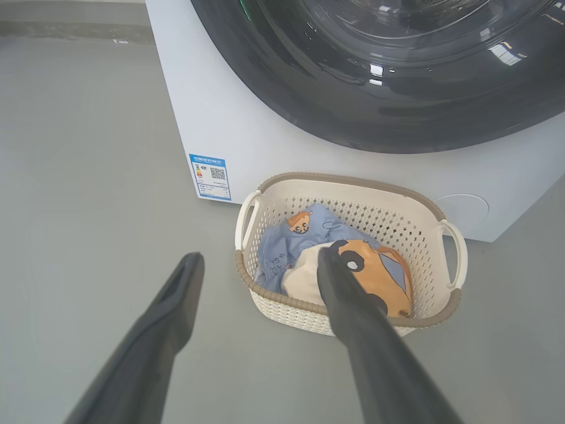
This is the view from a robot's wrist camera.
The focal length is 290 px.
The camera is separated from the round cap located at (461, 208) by 19.3 in.
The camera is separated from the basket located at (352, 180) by 18.3 in.
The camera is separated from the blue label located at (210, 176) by 20.7 in.
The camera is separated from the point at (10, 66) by 37.3 in.
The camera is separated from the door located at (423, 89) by 13.0 in.
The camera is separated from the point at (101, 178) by 24.9 in.
